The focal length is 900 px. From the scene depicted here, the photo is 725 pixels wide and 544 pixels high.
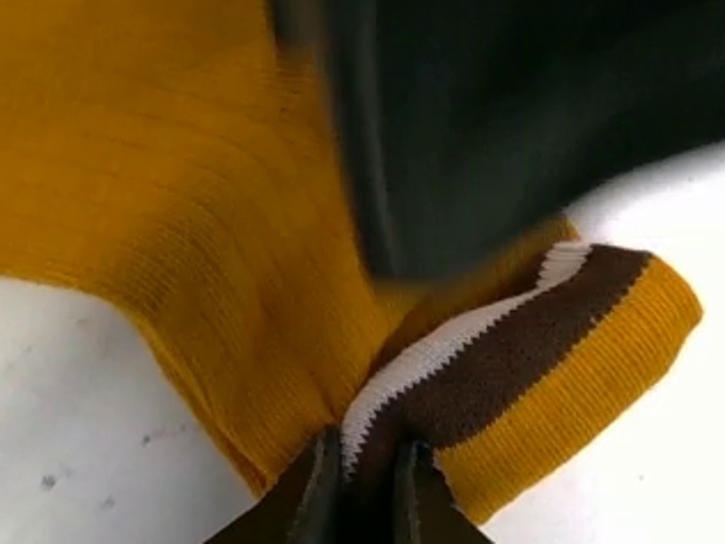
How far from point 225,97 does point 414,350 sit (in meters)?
0.051

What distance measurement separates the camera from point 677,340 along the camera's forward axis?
0.147 m

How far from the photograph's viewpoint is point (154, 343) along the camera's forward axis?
14.3cm

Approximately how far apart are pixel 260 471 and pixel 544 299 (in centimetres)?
5.5

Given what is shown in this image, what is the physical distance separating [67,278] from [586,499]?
112mm

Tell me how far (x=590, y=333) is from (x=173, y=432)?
71 mm

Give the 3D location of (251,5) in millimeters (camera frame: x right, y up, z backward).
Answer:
(-18, 43, -151)

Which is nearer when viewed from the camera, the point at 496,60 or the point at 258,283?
the point at 496,60

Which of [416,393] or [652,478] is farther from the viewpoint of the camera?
[652,478]

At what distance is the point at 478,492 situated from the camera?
0.147 m

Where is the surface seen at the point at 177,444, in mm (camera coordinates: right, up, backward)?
(-31, -29, -150)

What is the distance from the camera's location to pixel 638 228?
0.188 meters

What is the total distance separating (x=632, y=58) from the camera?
0.246 feet

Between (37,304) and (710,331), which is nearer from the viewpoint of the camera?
(37,304)

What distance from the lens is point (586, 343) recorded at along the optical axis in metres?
0.143

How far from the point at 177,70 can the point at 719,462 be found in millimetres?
143

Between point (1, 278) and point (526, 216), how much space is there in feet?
0.284

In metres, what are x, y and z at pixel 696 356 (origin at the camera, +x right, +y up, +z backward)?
(0.074, -0.019, -0.195)

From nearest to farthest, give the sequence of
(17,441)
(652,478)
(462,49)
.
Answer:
(462,49), (17,441), (652,478)

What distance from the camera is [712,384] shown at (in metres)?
0.197

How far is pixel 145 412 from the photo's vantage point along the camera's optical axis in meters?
0.148

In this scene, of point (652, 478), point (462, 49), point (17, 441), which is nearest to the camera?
point (462, 49)

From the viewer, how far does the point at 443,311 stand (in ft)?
0.505
